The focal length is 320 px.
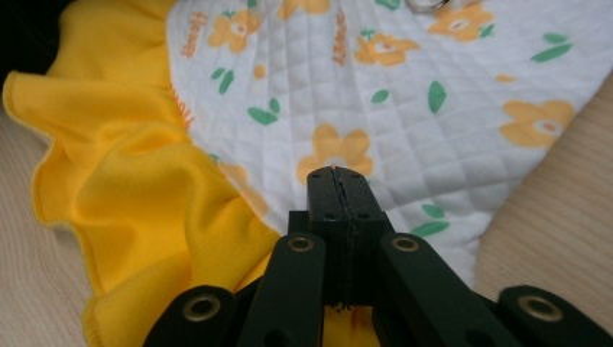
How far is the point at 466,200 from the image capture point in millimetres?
91

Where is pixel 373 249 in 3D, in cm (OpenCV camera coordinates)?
(1.6, 1.8, 7.6)

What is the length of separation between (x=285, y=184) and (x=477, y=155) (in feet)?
0.19

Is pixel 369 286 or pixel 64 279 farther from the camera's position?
pixel 64 279

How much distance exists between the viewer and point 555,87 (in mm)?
124

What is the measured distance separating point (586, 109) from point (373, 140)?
100 mm

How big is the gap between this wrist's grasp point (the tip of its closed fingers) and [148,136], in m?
0.07

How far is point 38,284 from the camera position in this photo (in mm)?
117

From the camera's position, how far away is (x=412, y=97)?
10.3 cm

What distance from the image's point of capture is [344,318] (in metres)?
0.08

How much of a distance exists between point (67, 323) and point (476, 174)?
145 millimetres

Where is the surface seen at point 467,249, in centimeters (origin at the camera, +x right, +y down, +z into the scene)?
(4.6, 2.2, 8.9)

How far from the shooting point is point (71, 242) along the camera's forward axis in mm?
108

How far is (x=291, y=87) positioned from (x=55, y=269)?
0.11 meters

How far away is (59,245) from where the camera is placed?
0.12 m

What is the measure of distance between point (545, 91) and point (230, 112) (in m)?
0.12

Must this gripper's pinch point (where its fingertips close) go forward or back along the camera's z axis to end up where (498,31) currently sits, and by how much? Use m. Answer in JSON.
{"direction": "forward", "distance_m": 0.033}

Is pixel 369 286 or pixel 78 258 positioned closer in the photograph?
pixel 369 286

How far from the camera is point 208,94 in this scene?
0.434 feet

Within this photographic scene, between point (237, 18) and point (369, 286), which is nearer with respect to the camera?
point (369, 286)

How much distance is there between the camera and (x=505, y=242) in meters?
0.11

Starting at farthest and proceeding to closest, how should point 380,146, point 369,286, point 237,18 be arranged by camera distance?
1. point 237,18
2. point 380,146
3. point 369,286

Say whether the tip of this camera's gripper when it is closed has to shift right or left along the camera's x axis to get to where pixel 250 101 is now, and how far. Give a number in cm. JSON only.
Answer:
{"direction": "left", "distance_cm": 3.0}

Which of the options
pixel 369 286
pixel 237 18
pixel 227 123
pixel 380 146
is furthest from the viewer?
pixel 237 18

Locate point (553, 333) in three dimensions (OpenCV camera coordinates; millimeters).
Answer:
(40, 26, 50)

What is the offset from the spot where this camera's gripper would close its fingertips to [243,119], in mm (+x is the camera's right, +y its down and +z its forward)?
(-32, -27, 6)
